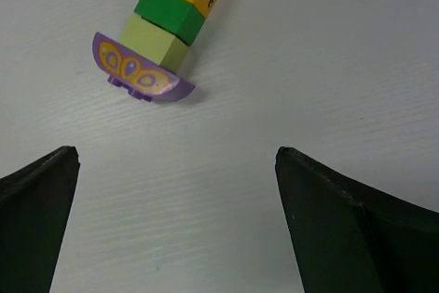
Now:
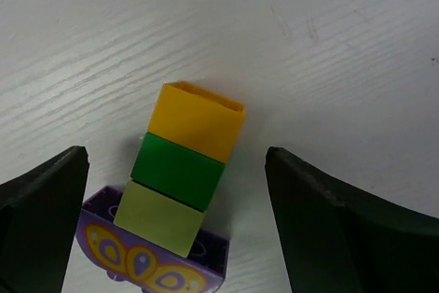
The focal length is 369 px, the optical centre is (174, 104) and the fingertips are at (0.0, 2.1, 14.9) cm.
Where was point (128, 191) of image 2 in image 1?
[130, 20]
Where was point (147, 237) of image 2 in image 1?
[137, 51]
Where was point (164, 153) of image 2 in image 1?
out of view
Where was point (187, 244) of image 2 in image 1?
[161, 55]
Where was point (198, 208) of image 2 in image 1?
[172, 32]
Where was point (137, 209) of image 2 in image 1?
[134, 32]
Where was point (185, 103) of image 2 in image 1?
out of view
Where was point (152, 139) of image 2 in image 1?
out of view
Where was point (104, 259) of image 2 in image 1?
[107, 65]
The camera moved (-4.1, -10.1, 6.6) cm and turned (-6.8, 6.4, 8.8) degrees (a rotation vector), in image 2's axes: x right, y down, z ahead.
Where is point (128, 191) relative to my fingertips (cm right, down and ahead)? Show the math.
Match in image 1: (130, 20)
Lens distortion: small
With the camera's turn undone = (130, 20) rotated by (6.8, -6.4, -8.8) degrees = (69, -18)
Shift in y = -18 - 191 = -209 px
Pixels from centre = -18 - 104 = -122 px
Depth = (focal length * move down - pixels from centre * move ahead) / shift = (369 * (-10.1) - (-122) * 6.6) / (-209) = (-3726.9 - (-805.2)) / (-209) = -2921.7 / (-209) = 14.0 cm
Right of the camera = (x - centre x) * depth / focal length = (128 - 174) * 14.0 / 369 = -1.7 cm
Down from the camera = (y - centre y) * depth / focal length = (191 - 104) * 14.0 / 369 = 3.3 cm
Offset = (right, down, depth) - fingertips = (-1.7, 3.3, 14.0) - (0.0, 2.1, 14.9) = (-1.7, 1.2, -0.9) cm
Between the fingers? yes
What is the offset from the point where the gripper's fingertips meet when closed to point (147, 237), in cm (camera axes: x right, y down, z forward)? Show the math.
Match in image 1: (137, 51)
Lens distortion: small
With the camera's turn undone = (137, 51) rotated by (6.8, -6.4, -8.8) degrees = (82, 14)
Shift in y = 14 - 237 = -223 px
Pixels from centre = 14 - 104 = -90 px
Depth = (focal length * move down - pixels from centre * move ahead) / shift = (369 * (-10.1) - (-90) * 6.6) / (-223) = (-3726.9 - (-594)) / (-223) = -3132.9 / (-223) = 14.0 cm
Right of the camera = (x - centre x) * depth / focal length = (147 - 174) * 14.0 / 369 = -1.0 cm
Down from the camera = (y - centre y) * depth / focal length = (237 - 104) * 14.0 / 369 = 5.0 cm
Offset = (right, down, depth) - fingertips = (-1.0, 5.0, 14.0) - (0.0, 2.1, 14.9) = (-1.0, 2.9, -0.9) cm
Between the fingers? maybe
